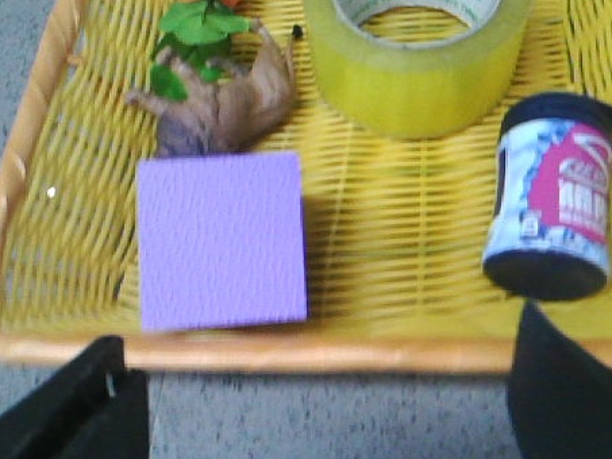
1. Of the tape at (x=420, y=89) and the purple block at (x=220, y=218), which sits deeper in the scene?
tape
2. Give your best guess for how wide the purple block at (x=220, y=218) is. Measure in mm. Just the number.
59
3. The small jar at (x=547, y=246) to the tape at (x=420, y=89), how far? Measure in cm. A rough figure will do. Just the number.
10
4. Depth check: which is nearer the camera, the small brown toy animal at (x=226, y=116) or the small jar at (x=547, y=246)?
small jar
